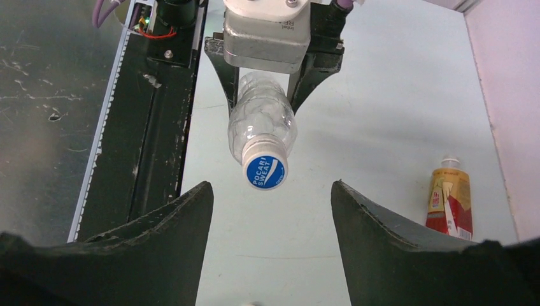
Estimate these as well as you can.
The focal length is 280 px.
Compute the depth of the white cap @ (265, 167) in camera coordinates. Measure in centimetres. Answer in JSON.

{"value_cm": 17.5}

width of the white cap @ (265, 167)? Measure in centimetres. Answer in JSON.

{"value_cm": 2.9}

